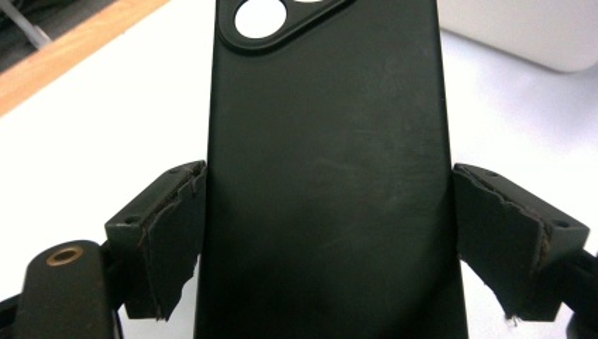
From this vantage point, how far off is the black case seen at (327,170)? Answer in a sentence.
Its depth is about 8.7 cm.
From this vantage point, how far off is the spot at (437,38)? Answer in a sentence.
Its depth is about 9.4 cm.
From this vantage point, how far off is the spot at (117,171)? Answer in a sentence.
Its depth is about 22.5 cm.
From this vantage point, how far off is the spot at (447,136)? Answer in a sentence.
Its depth is about 8.8 cm.
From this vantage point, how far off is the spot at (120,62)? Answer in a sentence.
Its depth is about 28.3 cm.
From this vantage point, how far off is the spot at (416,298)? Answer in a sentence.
Its depth is about 8.2 cm.
